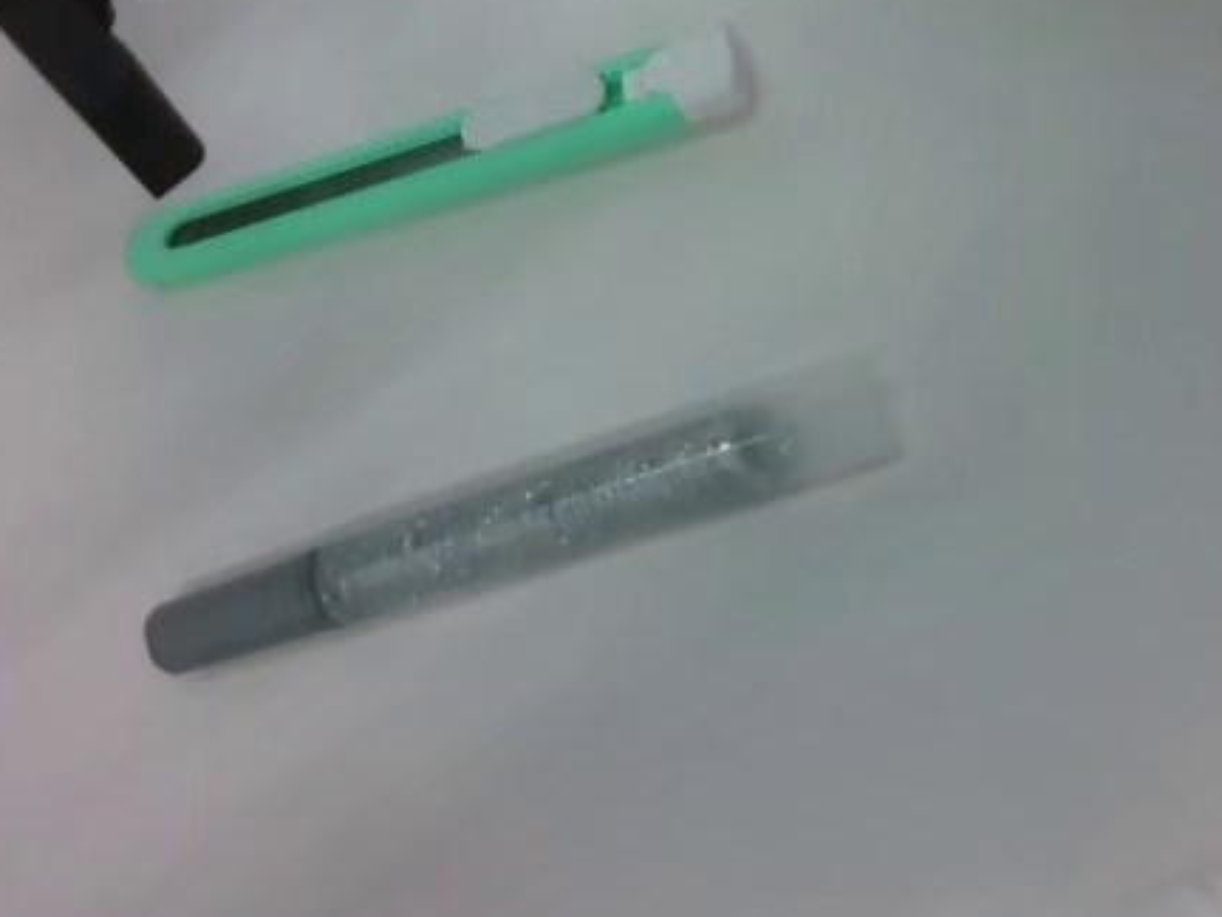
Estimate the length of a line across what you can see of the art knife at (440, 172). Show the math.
True size ≈ 1.6 cm
Opposite edges: (426, 126), (451, 204)
Size in the image = √((451 − 426)² + (204 − 126)²) = 82 px
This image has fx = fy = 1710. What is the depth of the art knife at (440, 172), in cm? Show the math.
Depth = focal length × true size ÷ size in the image = 1710 × 1.6 ÷ 82 = 33.4 cm
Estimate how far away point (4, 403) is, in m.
0.34
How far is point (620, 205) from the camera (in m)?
0.31
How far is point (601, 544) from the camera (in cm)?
27.9
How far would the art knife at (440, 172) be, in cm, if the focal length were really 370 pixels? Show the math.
Depth = focal length × true size ÷ size in the image = 370 × 1.6 ÷ 82 = 7.2 cm
